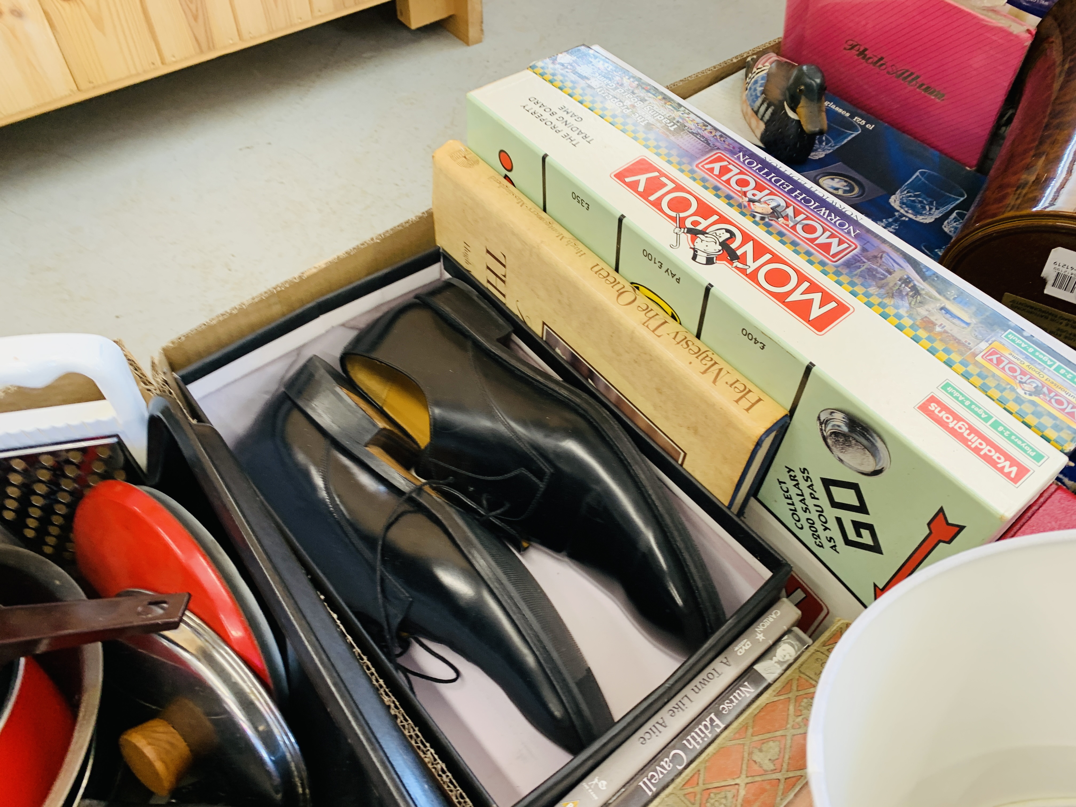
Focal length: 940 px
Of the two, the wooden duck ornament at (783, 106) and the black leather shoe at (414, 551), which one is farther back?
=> the wooden duck ornament
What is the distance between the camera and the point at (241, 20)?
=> 108.5 centimetres
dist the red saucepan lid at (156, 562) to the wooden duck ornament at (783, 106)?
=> 58.9 centimetres
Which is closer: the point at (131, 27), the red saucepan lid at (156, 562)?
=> the red saucepan lid at (156, 562)
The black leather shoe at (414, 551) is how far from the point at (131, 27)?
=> 72.0 centimetres
